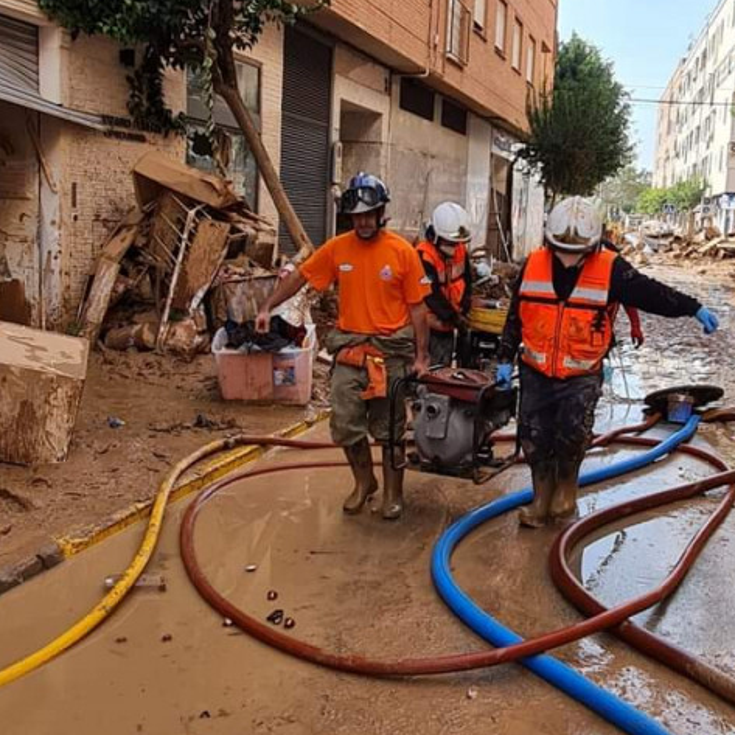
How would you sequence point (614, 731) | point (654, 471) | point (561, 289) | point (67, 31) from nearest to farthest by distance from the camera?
point (614, 731) → point (561, 289) → point (654, 471) → point (67, 31)

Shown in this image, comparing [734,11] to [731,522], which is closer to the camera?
[731,522]

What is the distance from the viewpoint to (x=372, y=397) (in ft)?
16.4

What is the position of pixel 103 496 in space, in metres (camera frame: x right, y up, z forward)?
(-1.54, -0.75, 5.23)

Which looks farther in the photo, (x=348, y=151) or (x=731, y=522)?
(x=348, y=151)

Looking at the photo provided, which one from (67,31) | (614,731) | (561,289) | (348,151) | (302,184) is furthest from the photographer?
(348,151)

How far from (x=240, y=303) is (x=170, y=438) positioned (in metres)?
1.95

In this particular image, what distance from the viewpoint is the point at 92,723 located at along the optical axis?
3100 mm

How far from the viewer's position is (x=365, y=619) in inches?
154

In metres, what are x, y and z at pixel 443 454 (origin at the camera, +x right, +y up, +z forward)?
(0.44, -0.50, 5.04)

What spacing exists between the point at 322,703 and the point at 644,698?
1208 millimetres

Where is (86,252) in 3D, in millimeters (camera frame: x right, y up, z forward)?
(-2690, 1111, 8567)

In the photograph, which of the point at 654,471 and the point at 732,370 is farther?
the point at 732,370

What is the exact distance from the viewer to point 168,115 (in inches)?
370

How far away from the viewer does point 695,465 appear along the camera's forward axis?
21.6 feet

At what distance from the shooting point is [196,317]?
344 inches

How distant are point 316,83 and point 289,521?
32.6 feet

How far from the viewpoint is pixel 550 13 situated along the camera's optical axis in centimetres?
3021

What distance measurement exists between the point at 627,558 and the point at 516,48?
906 inches

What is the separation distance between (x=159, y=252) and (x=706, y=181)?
6447cm

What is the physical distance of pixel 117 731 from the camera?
10.0 feet

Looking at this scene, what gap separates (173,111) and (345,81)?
17.7 ft

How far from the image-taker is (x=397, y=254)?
4933 mm
